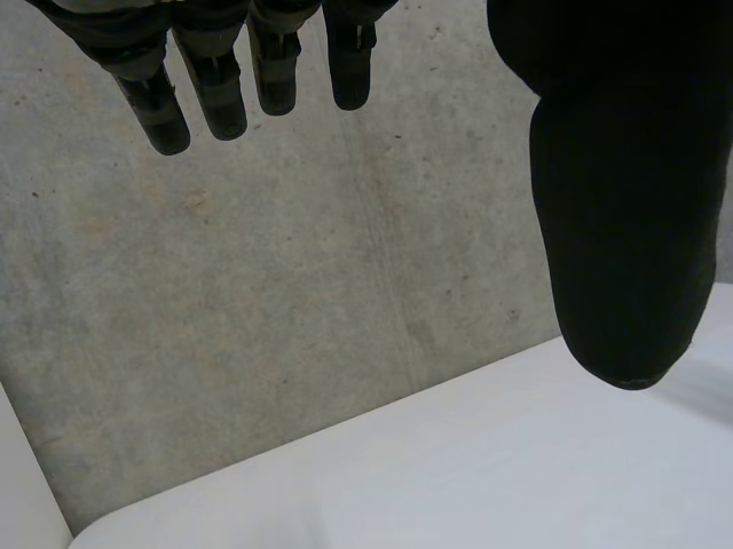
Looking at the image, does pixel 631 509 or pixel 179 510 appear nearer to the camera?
pixel 631 509

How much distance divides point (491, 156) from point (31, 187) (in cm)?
69.2

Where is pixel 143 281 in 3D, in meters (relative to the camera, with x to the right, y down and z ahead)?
(-0.324, 0.005, 0.649)

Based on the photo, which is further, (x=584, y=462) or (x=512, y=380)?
(x=512, y=380)

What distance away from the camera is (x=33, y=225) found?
0.603 m

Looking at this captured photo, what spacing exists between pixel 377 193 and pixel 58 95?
1.506 feet

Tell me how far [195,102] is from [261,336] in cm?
35.8

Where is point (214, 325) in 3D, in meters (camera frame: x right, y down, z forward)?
(-0.232, 0.072, 0.683)

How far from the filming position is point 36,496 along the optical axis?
604 millimetres

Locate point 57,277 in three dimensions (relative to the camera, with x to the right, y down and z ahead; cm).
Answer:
(-43.0, -0.1, 61.9)

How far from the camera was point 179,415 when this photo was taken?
26.92 inches

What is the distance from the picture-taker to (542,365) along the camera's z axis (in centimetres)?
77.3

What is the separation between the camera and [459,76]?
0.737 metres

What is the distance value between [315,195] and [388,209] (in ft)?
0.400

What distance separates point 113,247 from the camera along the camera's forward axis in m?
0.633

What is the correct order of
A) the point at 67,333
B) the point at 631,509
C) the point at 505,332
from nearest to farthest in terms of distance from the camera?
the point at 631,509 → the point at 67,333 → the point at 505,332

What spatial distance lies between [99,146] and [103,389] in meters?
0.346

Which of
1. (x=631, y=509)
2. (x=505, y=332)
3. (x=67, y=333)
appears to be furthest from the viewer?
(x=505, y=332)

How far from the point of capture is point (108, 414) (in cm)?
65.7

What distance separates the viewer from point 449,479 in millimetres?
585

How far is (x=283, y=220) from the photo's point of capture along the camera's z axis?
0.691 metres

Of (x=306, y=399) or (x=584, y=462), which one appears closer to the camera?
(x=584, y=462)

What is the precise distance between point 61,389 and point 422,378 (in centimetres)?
55.4
